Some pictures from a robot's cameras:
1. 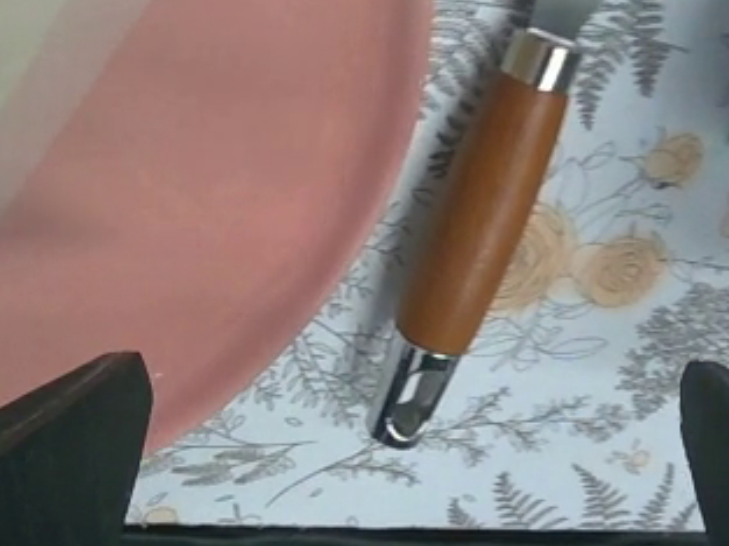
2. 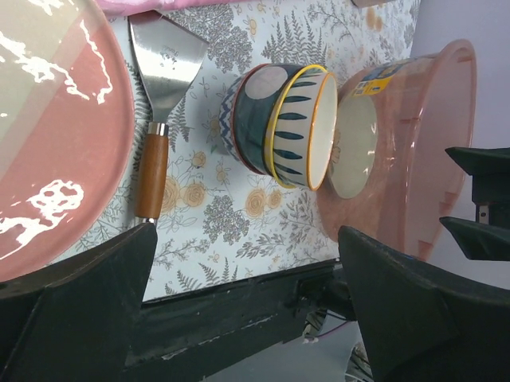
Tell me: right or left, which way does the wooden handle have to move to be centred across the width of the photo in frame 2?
right

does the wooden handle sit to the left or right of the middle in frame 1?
right

